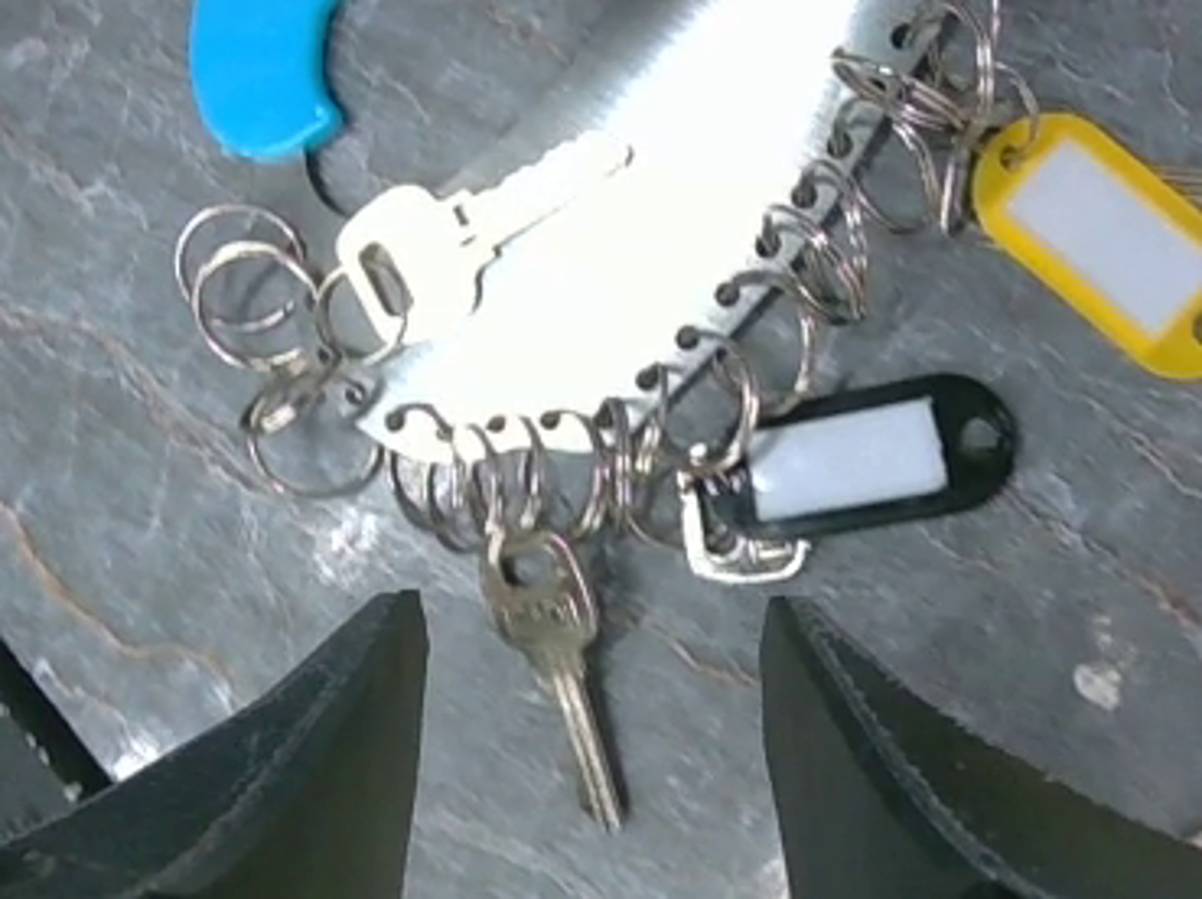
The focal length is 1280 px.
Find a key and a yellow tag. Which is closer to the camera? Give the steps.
Key: at (545, 613), depth ≈ 21.9 cm
Yellow tag: at (1066, 200), depth ≈ 19.0 cm
Compare the depths: 19.0 < 21.9
Closer to the camera: yellow tag
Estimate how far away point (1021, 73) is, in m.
0.194
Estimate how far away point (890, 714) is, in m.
0.105
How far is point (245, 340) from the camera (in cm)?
23.4
